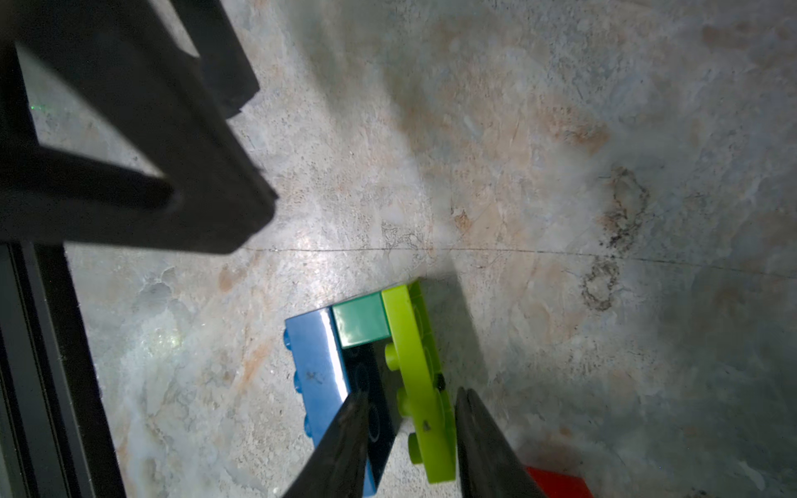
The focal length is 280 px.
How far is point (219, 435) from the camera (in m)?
0.141
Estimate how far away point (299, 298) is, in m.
0.134
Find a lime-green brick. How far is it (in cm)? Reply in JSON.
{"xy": [420, 345], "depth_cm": 9.8}
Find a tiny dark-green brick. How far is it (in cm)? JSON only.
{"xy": [360, 323], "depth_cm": 10.4}
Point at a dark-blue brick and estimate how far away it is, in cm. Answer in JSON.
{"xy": [312, 366], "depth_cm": 10.5}
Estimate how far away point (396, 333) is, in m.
0.100
